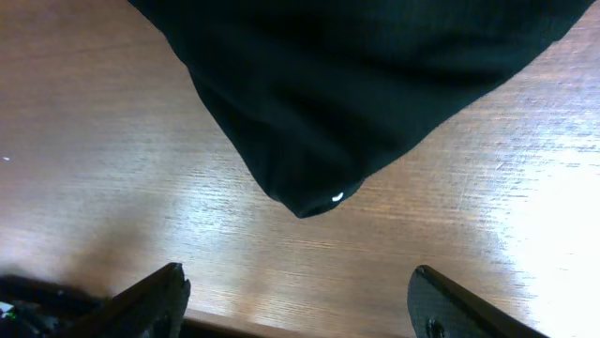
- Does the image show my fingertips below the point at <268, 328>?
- no
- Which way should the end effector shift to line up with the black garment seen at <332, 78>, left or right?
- right
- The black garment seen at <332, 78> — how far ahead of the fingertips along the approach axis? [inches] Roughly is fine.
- about 3 in
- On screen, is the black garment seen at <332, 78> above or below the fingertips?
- above
